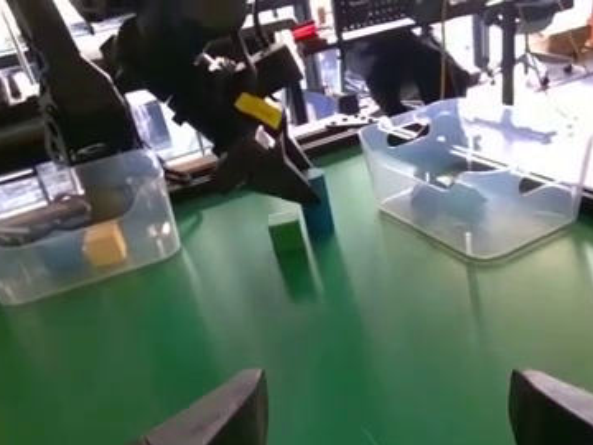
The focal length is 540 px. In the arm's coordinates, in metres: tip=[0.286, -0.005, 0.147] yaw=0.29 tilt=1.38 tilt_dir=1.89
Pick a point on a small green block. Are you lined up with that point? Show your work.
Small green block: at (287, 234)
Going straight down, the gripper lands: below the picture
Offset right in the picture ≈ -0.094 m
Offset up in the picture ≈ 0.398 m
Picture right, in the arm's axes = (cos(yaw), sin(yaw)) = (cos(0.29), sin(0.29)) = (0.958, 0.286)
Picture up, in the arm's axes = (-sin(yaw), cos(yaw)) = (-0.286, 0.958)
Move = offset right × picture right + offset up × picture up = -0.094 × (0.958, 0.286) + 0.398 × (-0.286, 0.958) = (-0.204, 0.354) m
Goal = tip + move = (0.286, -0.005) + (-0.204, 0.354) = (0.082, 0.349) m
Distance to move = √((-0.204)² + 0.354²) = 0.409 m
Lined up (within 0.02 m)? 0.409 ≥ 0.02, so no
